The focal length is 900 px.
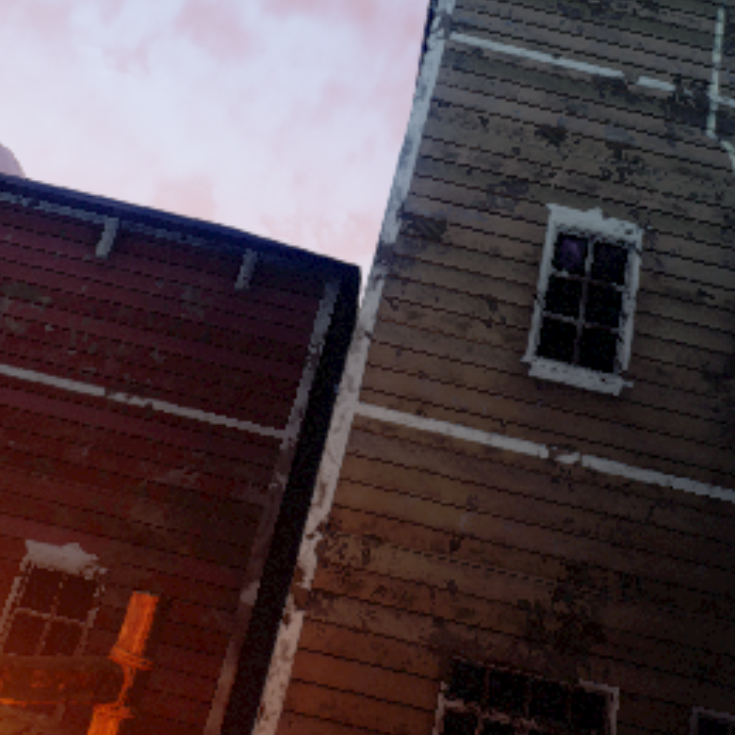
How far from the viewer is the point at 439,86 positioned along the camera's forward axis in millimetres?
8984

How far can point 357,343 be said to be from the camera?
839cm

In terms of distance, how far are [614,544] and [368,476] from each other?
2176 mm

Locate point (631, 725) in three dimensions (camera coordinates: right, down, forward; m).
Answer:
(2.12, 2.72, 7.87)

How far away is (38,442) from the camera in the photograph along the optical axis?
437 inches

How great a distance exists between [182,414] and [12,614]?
2.58 metres

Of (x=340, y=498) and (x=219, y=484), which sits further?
(x=219, y=484)

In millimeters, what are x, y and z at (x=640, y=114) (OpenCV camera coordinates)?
(2866, -2629, 8994)

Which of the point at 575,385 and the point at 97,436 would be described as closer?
the point at 575,385

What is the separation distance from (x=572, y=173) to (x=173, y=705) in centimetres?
685

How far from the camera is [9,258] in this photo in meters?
11.5

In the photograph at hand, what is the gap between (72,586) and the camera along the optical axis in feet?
67.2

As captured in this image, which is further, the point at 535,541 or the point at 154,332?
the point at 154,332

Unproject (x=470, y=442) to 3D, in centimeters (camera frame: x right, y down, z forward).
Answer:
(92, 60, 827)

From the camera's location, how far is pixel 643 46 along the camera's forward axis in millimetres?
9154

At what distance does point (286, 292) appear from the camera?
11.5 metres

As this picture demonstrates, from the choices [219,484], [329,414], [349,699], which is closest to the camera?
[349,699]

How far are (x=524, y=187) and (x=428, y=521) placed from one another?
10.6ft

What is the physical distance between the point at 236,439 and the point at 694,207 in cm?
582

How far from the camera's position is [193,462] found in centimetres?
1109

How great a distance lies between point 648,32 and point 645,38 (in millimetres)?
75

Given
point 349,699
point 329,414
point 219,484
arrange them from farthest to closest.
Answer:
point 329,414 > point 219,484 > point 349,699

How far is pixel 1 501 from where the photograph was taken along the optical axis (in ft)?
35.9
